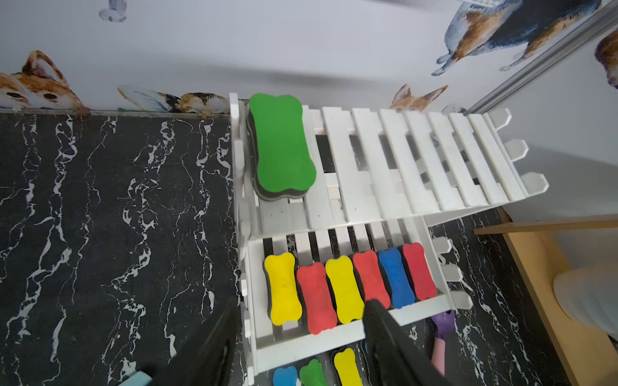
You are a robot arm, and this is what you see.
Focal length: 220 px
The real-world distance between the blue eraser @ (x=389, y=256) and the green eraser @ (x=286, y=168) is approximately 22.9cm.
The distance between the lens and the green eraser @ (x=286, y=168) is 13.8cm.
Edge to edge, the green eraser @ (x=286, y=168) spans 3.3cm.
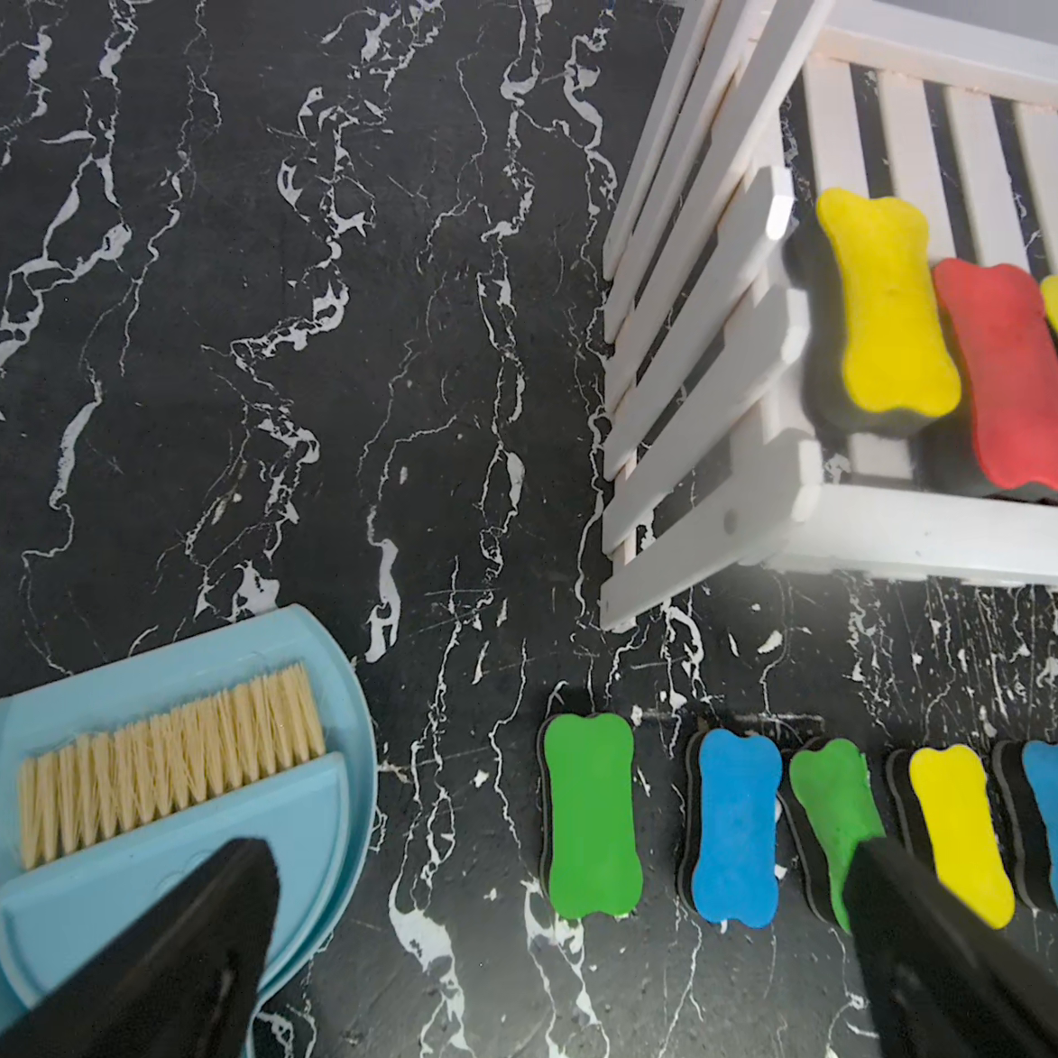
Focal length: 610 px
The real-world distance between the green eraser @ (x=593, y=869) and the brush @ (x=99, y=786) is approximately 19.0cm.
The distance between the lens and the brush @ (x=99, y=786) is 22.8cm.
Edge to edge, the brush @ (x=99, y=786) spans 3.6cm.
